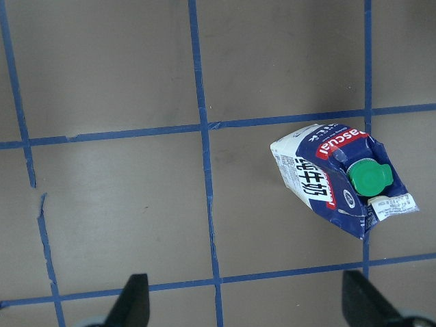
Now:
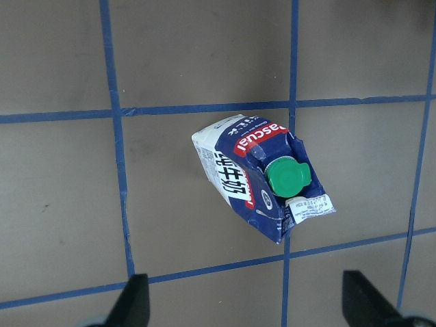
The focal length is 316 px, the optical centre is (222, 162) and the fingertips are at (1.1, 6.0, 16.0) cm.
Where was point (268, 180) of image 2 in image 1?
[351, 180]
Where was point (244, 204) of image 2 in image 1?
[325, 205]
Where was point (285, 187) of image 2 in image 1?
[367, 187]
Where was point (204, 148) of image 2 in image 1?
[284, 155]
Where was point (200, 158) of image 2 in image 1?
[279, 165]
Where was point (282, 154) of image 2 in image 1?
[363, 156]
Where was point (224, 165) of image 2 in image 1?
[305, 169]
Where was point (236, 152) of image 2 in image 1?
[318, 155]
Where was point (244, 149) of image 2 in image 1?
[326, 153]
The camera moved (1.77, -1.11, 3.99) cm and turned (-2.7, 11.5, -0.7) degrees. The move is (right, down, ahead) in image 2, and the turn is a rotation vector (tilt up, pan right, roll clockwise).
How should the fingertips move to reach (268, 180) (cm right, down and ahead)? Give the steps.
In image 1: (351, 180)
Lens distortion: small
Corrected for the turn = (351, 180) rotated by (2.7, -11.5, 0.7) degrees = (281, 166)
Disparity in y = 166 - 180 = -14 px
Pixels from centre = 166 - 162 = 4 px
Depth = (focal length * move down - pixels from centre * move ahead) / disparity = (316 * (-1.11) - 4 * 3.99) / (-14) = (-350.76 - 15.96) / (-14) = -366.72 / (-14) = 26.2 cm
Right of the camera = (x - centre x) * depth / focal length = (268 - 222) * 26.2 / 316 = 3.8 cm
Down from the camera = (y - centre y) * depth / focal length = (180 - 162) * 26.2 / 316 = 1.5 cm
From the fingertips = (right, down, depth) - fingertips = (3.8, 1.5, 26.2) - (1.1, 6.0, 16.0) = (2.7, -4.5, 10.2) cm
Would closing now pinch that exact spot? no
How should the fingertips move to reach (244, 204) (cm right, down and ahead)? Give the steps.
In image 1: (325, 205)
Lens distortion: small
Corrected for the turn = (325, 205) rotated by (2.7, -11.5, 0.7) degrees = (258, 189)
Disparity in y = 189 - 204 = -15 px
Pixels from centre = 189 - 162 = 27 px
Depth = (focal length * move down - pixels from centre * move ahead) / disparity = (316 * (-1.11) - 27 * 3.99) / (-15) = (-350.76 - 107.73) / (-15) = -458.49 / (-15) = 30.6 cm
Right of the camera = (x - centre x) * depth / focal length = (244 - 222) * 30.6 / 316 = 2.1 cm
Down from the camera = (y - centre y) * depth / focal length = (204 - 162) * 30.6 / 316 = 4.1 cm
From the fingertips = (right, down, depth) - fingertips = (2.1, 4.1, 30.6) - (1.1, 6.0, 16.0) = (1.0, -1.9, 14.6) cm
Would closing now pinch that exact spot? no
